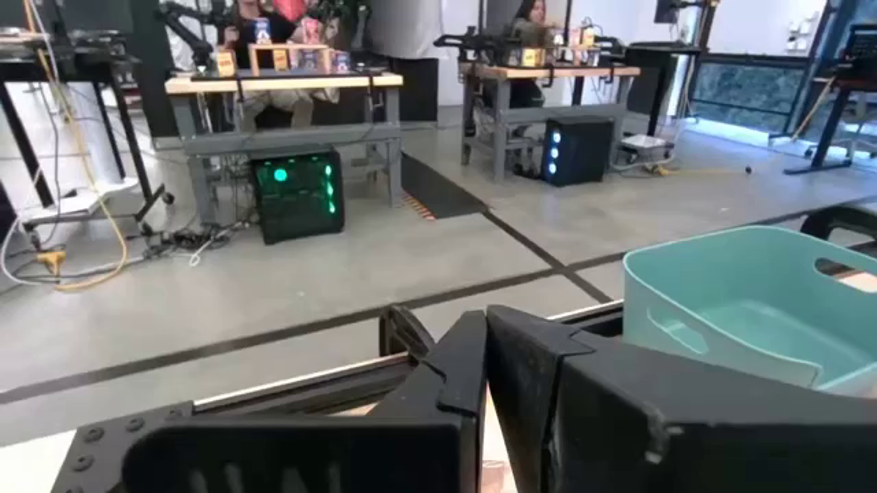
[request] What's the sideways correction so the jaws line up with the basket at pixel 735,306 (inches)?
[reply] right 10.4
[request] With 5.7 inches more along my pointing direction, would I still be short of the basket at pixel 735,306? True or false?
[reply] True.
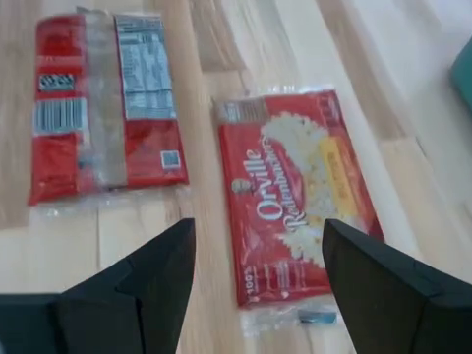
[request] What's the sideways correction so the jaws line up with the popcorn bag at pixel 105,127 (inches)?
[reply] left 4.1
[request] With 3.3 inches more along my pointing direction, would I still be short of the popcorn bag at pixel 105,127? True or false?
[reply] True.
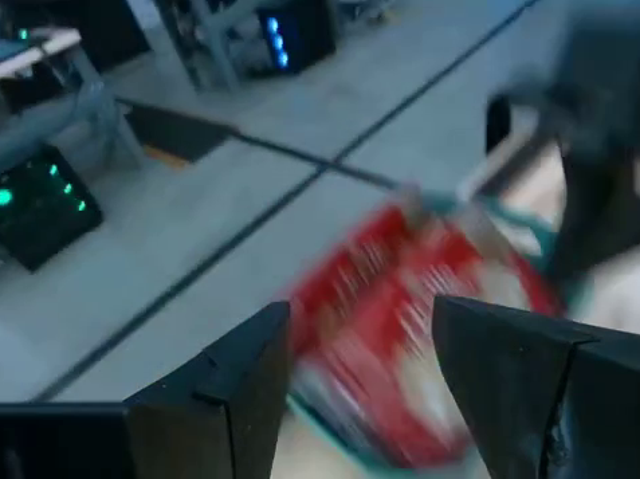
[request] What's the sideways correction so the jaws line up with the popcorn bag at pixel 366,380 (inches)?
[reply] right 0.6
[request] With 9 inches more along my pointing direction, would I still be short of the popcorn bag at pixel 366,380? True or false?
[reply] False.
